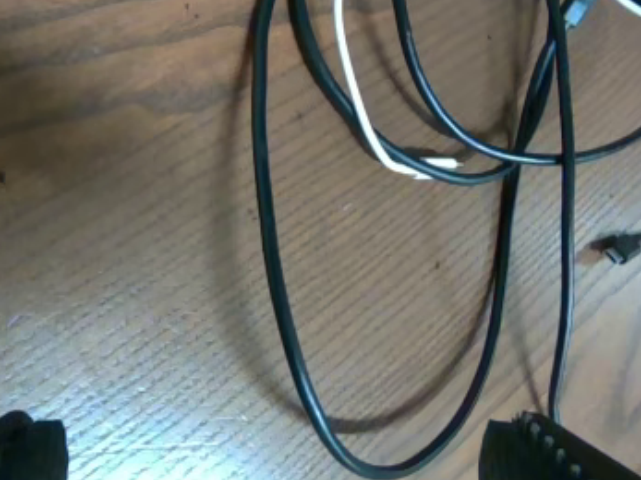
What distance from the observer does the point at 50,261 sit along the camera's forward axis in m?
0.15

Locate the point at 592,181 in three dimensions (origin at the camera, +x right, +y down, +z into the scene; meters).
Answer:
(0.132, -0.029, 0.303)

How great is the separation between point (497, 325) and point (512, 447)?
0.17 metres

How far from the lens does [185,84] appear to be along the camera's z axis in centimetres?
18.0

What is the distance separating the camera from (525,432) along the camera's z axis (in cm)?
9.1

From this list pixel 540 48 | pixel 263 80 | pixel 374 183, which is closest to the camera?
pixel 263 80

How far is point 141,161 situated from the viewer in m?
0.17

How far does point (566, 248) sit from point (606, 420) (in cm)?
9.2

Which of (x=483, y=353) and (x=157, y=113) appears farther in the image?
(x=483, y=353)

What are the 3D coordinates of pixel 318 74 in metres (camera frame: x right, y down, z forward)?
(-0.001, -0.057, 0.207)

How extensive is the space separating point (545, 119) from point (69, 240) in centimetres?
22.0

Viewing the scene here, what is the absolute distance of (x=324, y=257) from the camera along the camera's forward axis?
0.680 feet

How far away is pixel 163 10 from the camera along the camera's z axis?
17.7 cm

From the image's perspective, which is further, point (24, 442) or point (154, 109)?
point (154, 109)

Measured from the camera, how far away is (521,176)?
0.892ft

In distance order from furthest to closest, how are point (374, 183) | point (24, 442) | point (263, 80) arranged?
point (374, 183), point (263, 80), point (24, 442)

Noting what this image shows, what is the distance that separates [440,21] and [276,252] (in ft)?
0.41

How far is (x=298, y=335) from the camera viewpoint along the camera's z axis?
0.20 meters

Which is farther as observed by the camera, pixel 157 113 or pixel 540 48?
pixel 540 48

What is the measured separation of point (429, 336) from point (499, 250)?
0.177ft

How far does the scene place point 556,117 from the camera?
289mm

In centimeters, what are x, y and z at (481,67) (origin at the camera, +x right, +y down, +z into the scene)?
(6.8, -7.3, 26.0)

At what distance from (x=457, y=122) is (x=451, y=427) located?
11.8 centimetres
